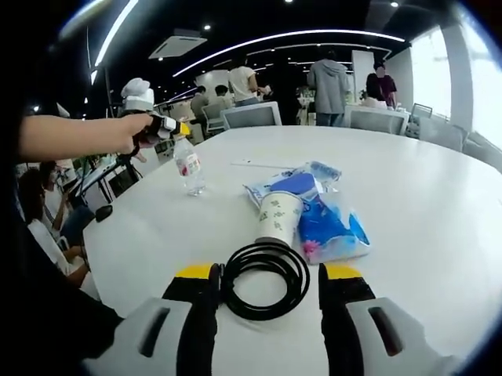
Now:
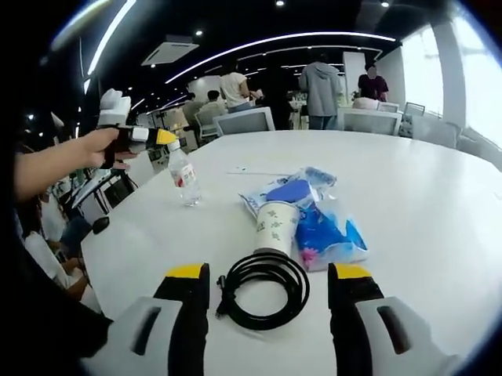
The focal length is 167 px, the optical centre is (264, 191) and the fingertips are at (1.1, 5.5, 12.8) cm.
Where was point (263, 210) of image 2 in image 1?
[267, 199]
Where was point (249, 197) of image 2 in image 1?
[253, 188]
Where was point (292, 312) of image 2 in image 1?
[292, 303]
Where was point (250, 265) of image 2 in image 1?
[251, 254]
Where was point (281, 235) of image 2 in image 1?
[284, 225]
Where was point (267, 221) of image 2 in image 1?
[269, 210]
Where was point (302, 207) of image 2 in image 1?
[306, 200]
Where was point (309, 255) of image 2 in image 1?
[310, 247]
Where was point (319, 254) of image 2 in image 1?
[321, 246]
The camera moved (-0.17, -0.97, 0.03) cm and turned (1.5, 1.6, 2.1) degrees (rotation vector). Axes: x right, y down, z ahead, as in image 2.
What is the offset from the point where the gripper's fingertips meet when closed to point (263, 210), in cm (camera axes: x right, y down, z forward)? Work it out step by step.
In image 1: (267, 199)
Lens distortion: small
Without the rotation = (267, 199) rotated by (-1.5, -1.6, -2.1) degrees = (263, 203)
Parallax in y = 203 − 210 = -7 px, too small to triangulate
Estimated depth ≈ 26.8 cm
Right of the camera = (x − centre x) × depth ÷ focal length = (263 − 264) × 26.8 ÷ 167 = -0.2 cm
Down from the camera = (y − centre y) × depth ÷ focal length = (210 − 191) × 26.8 ÷ 167 = 3.0 cm
From the fingertips = (right, down, depth) − fingertips = (-0.2, 3.0, 26.8) − (1.1, 5.5, 12.8) = (-1.3, -2.5, 14.0) cm
Between the fingers? no
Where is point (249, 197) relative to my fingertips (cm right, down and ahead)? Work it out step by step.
In image 1: (253, 188)
Lens distortion: small
Without the rotation = (253, 188) rotated by (-1.5, -1.6, -2.1) degrees = (248, 193)
Parallax in y = 193 − 197 = -4 px, too small to triangulate
Estimated depth ≈ 38.7 cm
Right of the camera ≈ -3.6 cm
Down from the camera ≈ 1.5 cm
From the fingertips = (right, down, depth) − fingertips = (-3.6, 1.5, 38.7) − (1.1, 5.5, 12.8) = (-4.7, -4.0, 25.9) cm
Between the fingers? no
